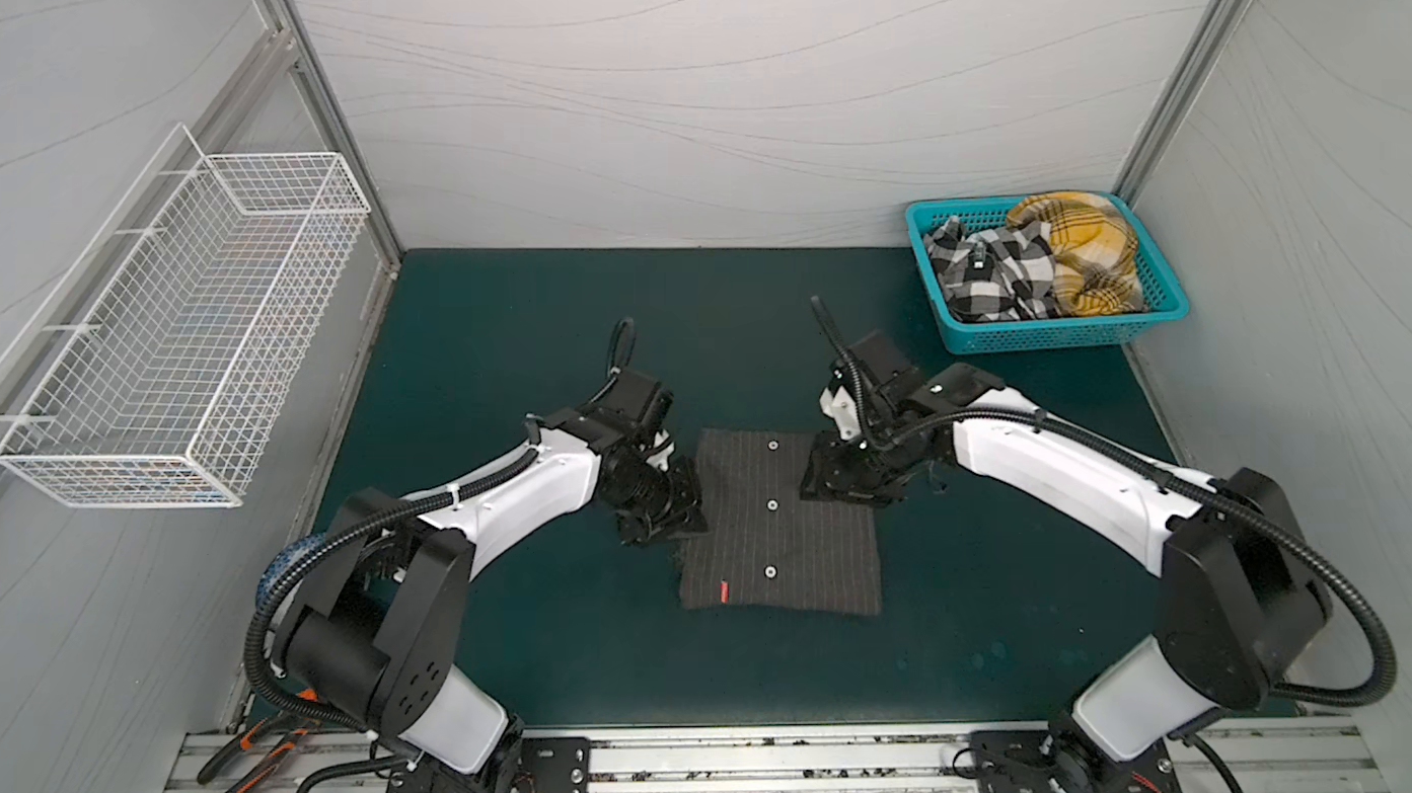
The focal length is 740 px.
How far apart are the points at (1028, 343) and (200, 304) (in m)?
1.031
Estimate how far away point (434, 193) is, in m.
1.180
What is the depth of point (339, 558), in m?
0.465
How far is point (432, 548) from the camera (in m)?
0.460
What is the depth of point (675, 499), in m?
0.790
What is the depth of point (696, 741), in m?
0.782
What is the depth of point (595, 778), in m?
0.761
